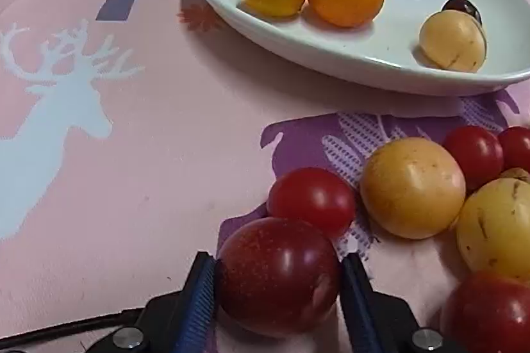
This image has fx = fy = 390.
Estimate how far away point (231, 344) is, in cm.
12.4
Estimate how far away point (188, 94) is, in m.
0.193
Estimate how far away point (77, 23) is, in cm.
22.4
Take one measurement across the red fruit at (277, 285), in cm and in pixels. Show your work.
Physical span ≈ 3.5 cm
Endpoints: (275, 337), (280, 218)
Span in the image = sqrt((280 - 275)^2 + (337 - 218)^2) = 119 px
